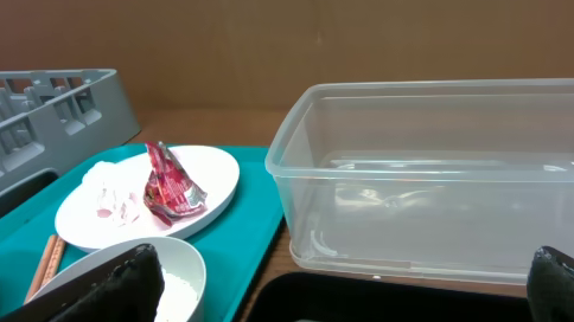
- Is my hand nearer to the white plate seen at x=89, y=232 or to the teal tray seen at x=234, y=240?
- the teal tray
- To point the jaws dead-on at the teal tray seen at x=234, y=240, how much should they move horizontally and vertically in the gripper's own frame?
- left by 10.6 cm / down by 18.5 cm
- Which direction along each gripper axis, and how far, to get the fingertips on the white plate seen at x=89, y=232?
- left by 25.3 cm / down by 18.3 cm / forward by 22.6 cm
